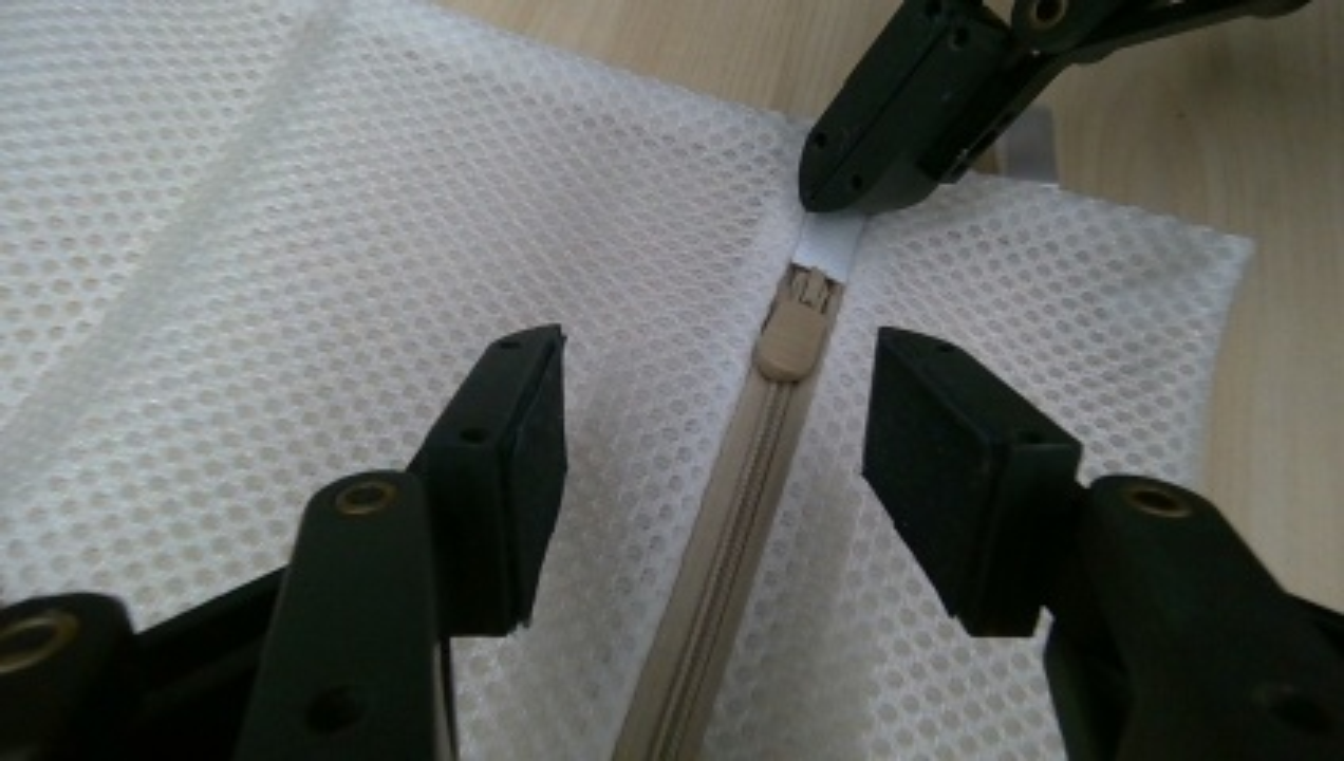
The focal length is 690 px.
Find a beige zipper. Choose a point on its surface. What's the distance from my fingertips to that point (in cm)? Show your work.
Where the fingertips would meet: pixel (733, 393), depth: about 11.2 cm
Beige zipper: pixel (746, 508), depth: about 12.2 cm
Forward = object depth - fingertip depth = 12.2 - 11.2 = 1.0 cm
Right of the fingertips: about 0.3 cm
Down from the fingertips: about 2.1 cm
Straight-line distance = sqrt(forward^2 + right^2 + down^2) = sqrt(1.0^2 + 0.3^2 + 2.1^2) = 2.3 cm
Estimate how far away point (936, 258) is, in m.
0.142
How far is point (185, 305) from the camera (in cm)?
12.6
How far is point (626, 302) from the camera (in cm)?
13.5
